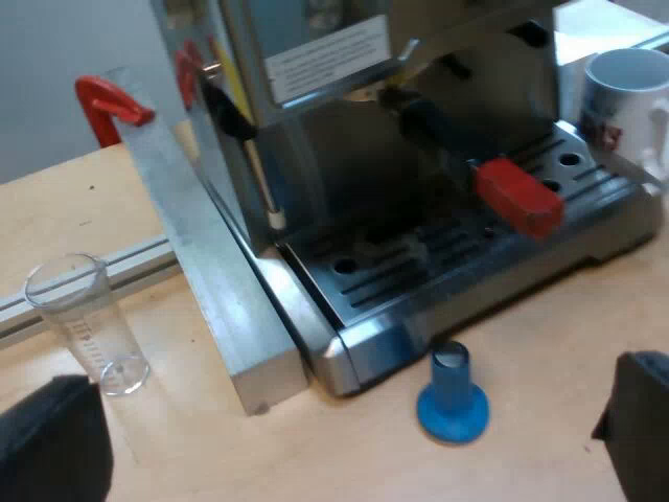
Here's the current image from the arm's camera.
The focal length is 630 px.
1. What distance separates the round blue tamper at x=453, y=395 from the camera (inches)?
16.4 in.
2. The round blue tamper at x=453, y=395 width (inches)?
1.7 in or so.
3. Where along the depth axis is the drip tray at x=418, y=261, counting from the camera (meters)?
That's 0.491 m.
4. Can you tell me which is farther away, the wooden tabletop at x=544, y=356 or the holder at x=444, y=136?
My answer is the wooden tabletop.
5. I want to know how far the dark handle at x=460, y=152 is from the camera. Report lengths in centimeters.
Depth: 34.8 cm.
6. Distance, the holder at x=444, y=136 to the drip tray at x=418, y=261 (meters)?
It comes to 0.148 m.
